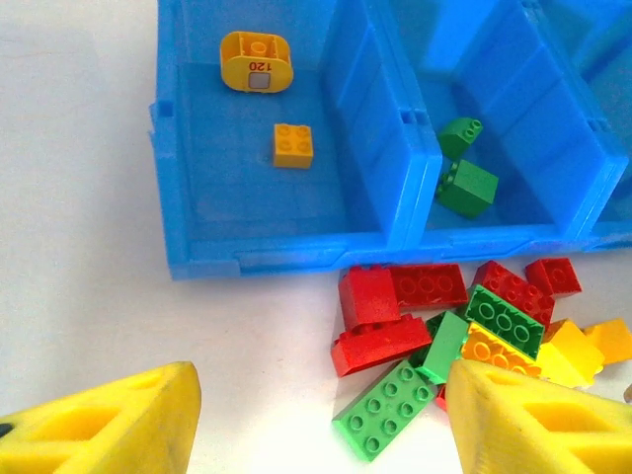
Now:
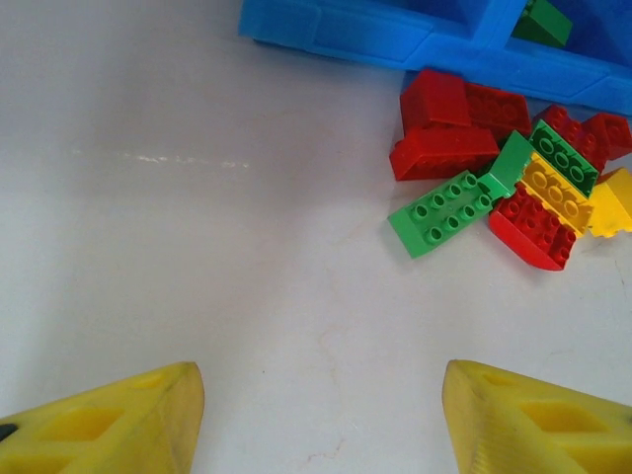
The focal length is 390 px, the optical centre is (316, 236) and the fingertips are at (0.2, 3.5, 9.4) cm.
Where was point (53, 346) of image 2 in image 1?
out of view
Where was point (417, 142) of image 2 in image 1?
[350, 345]
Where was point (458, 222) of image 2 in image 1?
[397, 423]
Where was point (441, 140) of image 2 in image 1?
[372, 341]
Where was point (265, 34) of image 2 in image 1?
[194, 277]
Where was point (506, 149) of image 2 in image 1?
[439, 334]
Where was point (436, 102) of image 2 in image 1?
[364, 302]
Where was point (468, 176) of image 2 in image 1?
[405, 368]
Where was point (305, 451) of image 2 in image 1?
out of view
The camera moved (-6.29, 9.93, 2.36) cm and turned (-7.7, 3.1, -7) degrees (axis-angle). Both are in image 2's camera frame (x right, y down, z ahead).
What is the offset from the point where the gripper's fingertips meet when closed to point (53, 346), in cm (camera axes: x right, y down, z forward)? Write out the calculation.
In image 1: out of view, so can't triangulate
Depth by eye ~ 17.5 cm
Right of the camera ~ -12.0 cm
Down from the camera ~ 5.0 cm
From the fingertips = (right, down, depth) - fingertips = (-12.0, 5.0, 17.5) - (0.2, 3.5, 9.4) = (-12.2, 1.5, 8.1) cm
Between the fingers? no
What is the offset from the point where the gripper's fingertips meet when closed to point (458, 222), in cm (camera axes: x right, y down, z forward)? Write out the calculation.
In image 1: (397, 423)
Lens distortion: small
With the camera's turn undone = (397, 423) rotated by (7.7, -3.1, 7) degrees = (353, 368)
Shift in y = 368 - 222 = 146 px
Pixels from centre = 368 - 236 = 132 px
Depth = (focal length * move down - pixels from centre * move ahead) / shift = (390 * 9.93 - 132 * 2.36) / 146 = (3872.7 - 311.52) / 146 = 3561.18 / 146 = 24.4 cm
Right of the camera = (x - centre x) * depth / focal length = (458 - 316) * 24.4 / 390 = 8.9 cm
Down from the camera = (y - centre y) * depth / focal length = (222 - 236) * 24.4 / 390 = -0.9 cm
From the fingertips = (right, down, depth) - fingertips = (8.9, -0.9, 24.4) - (0.2, 3.5, 9.4) = (8.7, -4.4, 15.0) cm
Between the fingers? no
